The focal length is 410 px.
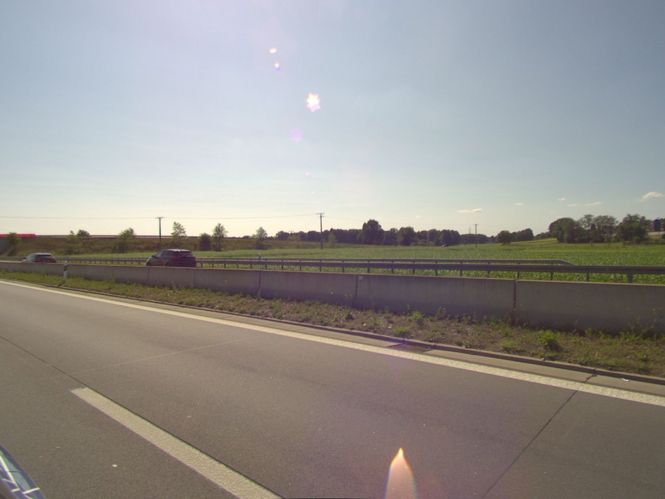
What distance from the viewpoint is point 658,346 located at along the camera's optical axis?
18.2 feet

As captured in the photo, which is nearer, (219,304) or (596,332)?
(596,332)

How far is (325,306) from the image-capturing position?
9629 mm

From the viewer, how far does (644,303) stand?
6115 millimetres

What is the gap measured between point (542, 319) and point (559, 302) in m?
0.36

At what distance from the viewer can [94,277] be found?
66.2 ft

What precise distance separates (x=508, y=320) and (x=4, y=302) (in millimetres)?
15129

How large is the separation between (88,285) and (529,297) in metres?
18.5

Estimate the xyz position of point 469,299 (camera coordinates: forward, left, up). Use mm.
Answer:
(7822, -2566, -903)

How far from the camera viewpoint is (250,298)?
1149cm

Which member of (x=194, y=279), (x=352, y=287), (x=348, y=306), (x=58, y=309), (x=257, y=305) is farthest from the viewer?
(x=194, y=279)

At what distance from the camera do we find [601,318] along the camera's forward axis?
6.41 metres

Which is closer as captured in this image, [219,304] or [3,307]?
[219,304]

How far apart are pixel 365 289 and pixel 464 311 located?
2.38 meters

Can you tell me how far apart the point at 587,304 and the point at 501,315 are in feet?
4.32

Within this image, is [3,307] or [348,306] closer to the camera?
[348,306]

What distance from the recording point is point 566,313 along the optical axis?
22.1 feet

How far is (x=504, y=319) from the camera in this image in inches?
284

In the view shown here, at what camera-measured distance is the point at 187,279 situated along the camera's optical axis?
14423 mm

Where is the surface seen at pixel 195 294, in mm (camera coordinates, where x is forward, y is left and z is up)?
(13172, 4379, -1385)

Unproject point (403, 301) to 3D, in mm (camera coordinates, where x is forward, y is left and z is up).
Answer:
(8679, -1486, -1051)

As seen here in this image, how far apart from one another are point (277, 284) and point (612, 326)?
25.0ft

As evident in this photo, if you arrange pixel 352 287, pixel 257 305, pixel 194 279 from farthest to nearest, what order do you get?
pixel 194 279, pixel 257 305, pixel 352 287
